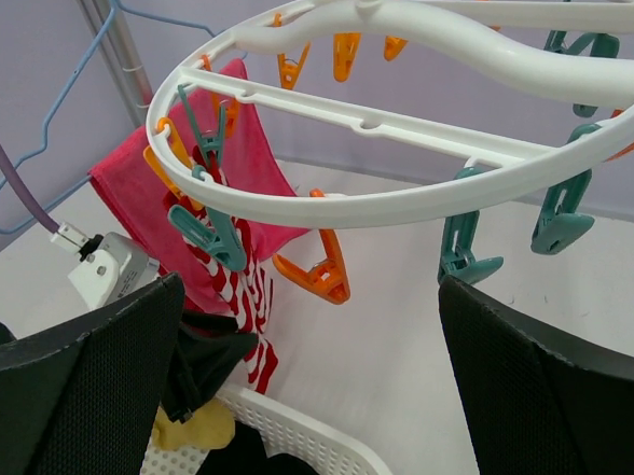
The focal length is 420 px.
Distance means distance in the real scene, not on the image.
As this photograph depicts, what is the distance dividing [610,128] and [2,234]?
88.2cm

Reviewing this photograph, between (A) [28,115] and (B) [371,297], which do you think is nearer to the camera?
(B) [371,297]

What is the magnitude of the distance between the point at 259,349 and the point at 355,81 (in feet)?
1.483

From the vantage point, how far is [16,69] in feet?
2.298

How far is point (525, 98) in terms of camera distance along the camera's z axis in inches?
22.94

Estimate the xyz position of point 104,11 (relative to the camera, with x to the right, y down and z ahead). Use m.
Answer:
(-0.399, -0.424, 0.781)

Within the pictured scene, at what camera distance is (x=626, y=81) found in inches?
7.44

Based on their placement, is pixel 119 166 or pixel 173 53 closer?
pixel 119 166

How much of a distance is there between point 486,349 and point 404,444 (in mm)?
376

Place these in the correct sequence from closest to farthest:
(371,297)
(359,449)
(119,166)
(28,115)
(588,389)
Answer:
(588,389)
(359,449)
(119,166)
(371,297)
(28,115)

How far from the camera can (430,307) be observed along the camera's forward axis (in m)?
0.547

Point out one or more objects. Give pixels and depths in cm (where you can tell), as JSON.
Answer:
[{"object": "white perforated plastic basket", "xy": [293, 430], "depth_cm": 38.6}, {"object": "magenta-pink cloth", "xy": [133, 183], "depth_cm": 42.0}, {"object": "white round plastic clip hanger", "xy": [403, 198]}, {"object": "light blue wire hanger", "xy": [71, 81]}]

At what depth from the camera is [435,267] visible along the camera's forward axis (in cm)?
59.2

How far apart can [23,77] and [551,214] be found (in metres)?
0.841

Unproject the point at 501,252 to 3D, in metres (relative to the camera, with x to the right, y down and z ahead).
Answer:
(0.263, 0.021, 0.598)

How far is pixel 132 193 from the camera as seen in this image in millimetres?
421

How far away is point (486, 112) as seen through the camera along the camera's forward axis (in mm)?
619

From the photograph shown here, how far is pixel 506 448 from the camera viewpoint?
0.321ft
